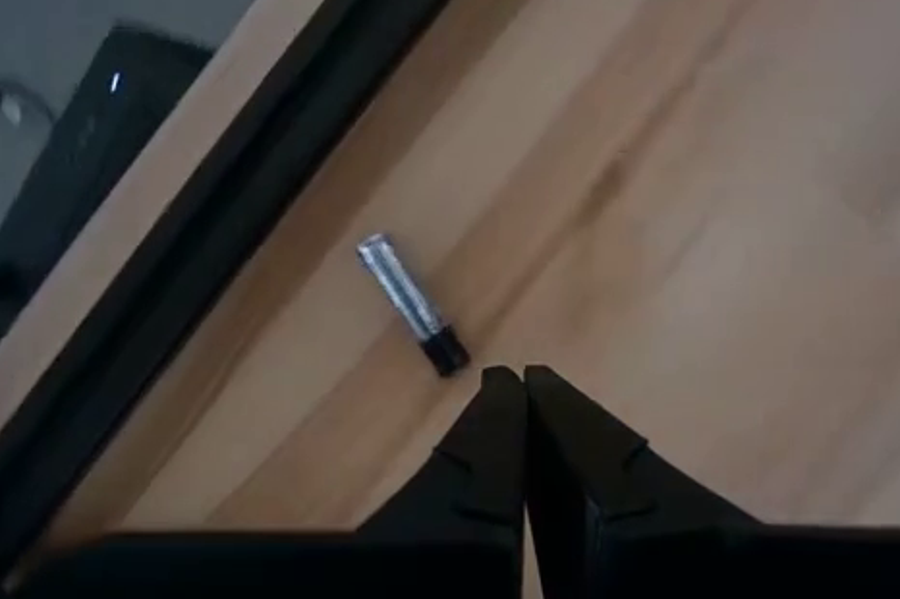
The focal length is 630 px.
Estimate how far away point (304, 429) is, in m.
0.175
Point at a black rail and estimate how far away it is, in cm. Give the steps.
Location: (219, 265)
Endpoints: (172, 207), (243, 262)
Size in the image = sqrt((243 - 172)^2 + (262 - 207)^2) = 90 px
Actual size: about 2.2 cm
Distance = focal length * actual size / size in the image = 630 * 2.2 / 90 = 15.4 cm
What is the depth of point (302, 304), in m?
0.173
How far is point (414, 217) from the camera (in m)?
0.172
